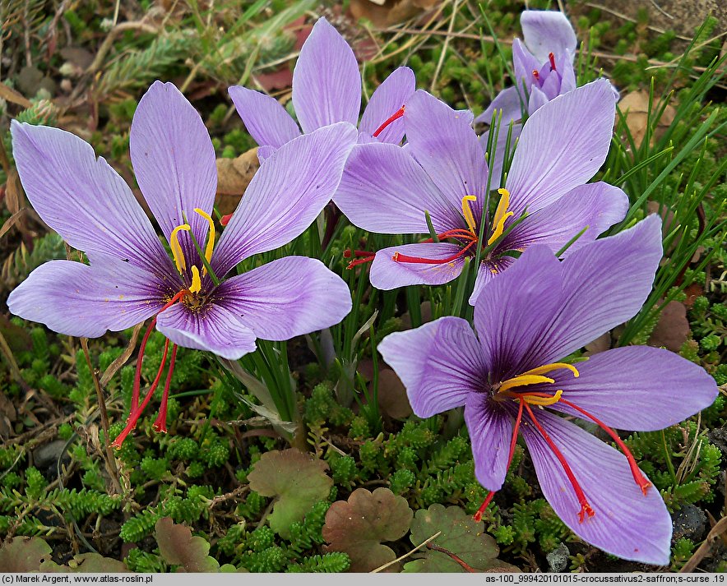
1. Across, is the brownish round leaf at x=367, y=527 bigger than 40 mm?
nope
2. Across, is the lilac petal at x=173, y=162 bigger than 30 mm?
nope
3. Across, is the purple crocus flower at x=180, y=214 bigger than 30 mm?
yep
4. What is the longest dimension of the orange stigma thread at x=155, y=383?
around 32 mm
